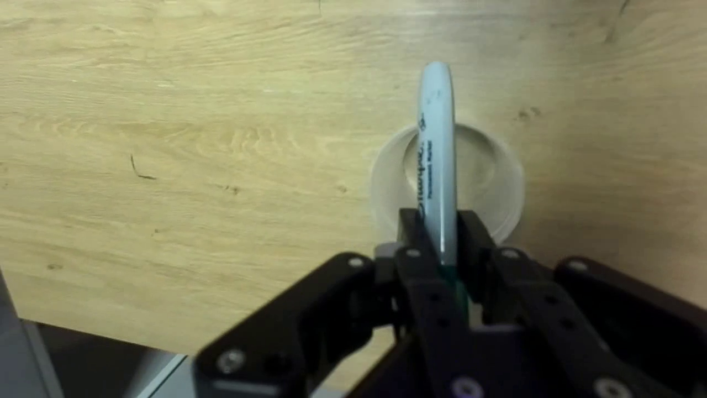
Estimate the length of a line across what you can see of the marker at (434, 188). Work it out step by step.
True span ≈ 1.5 cm
Opposite edges: (417, 190), (455, 187)
Span in pixels = √((455 - 417)² + (190 - 187)²) = 38 px
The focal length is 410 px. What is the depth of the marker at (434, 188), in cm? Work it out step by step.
Distance = focal length · true span / span in pixels = 410 · 1.5 / 38 = 16.2 cm
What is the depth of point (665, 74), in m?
0.299
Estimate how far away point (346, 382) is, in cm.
51.0
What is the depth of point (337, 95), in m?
0.370
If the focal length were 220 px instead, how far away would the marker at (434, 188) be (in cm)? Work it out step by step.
Distance = focal length · true span / span in pixels = 220 · 1.5 / 38 = 8.7 cm
